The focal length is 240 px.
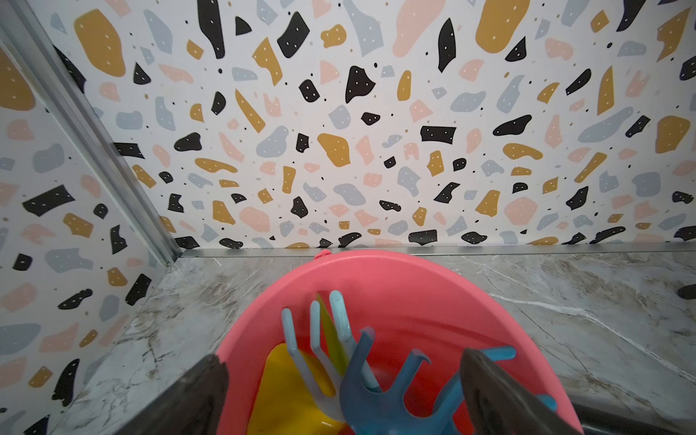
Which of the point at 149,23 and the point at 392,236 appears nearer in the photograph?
the point at 149,23

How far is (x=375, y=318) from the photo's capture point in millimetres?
250

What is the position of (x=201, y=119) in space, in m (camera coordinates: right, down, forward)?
(-0.213, -0.151, 0.365)

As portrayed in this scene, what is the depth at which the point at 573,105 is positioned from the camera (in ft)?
1.119

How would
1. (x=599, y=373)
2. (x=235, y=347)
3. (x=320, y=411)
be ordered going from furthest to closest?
(x=599, y=373) → (x=320, y=411) → (x=235, y=347)

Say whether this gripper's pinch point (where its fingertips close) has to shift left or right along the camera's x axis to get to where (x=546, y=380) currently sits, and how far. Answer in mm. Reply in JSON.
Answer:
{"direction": "right", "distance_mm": 115}

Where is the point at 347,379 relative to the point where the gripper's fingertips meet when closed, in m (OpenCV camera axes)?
(0.003, 0.050, 0.075)

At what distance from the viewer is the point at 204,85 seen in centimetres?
33.9

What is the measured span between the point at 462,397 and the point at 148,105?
1.610ft

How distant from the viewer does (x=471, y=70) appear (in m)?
0.322

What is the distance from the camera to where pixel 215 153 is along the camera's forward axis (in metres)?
0.397

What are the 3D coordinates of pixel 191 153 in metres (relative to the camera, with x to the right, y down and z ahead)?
(-0.249, -0.112, 0.398)

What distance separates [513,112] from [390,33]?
20.5 centimetres

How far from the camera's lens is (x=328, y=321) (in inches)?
7.37

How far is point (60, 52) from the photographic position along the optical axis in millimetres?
319

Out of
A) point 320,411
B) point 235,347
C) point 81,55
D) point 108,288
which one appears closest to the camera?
point 235,347

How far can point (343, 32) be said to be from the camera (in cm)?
30.2

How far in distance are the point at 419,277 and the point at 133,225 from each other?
51.1 centimetres

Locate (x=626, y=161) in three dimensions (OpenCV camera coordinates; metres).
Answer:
(0.444, -0.097, 0.382)

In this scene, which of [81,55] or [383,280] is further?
[81,55]

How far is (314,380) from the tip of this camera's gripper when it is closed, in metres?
0.124

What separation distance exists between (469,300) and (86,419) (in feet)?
1.480

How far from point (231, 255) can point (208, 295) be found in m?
0.102

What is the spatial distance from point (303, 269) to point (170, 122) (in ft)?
1.090

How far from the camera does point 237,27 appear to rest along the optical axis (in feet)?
0.985

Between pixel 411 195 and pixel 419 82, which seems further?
pixel 411 195

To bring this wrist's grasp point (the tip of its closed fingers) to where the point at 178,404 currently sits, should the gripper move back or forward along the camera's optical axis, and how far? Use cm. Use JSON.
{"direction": "back", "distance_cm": 2.6}
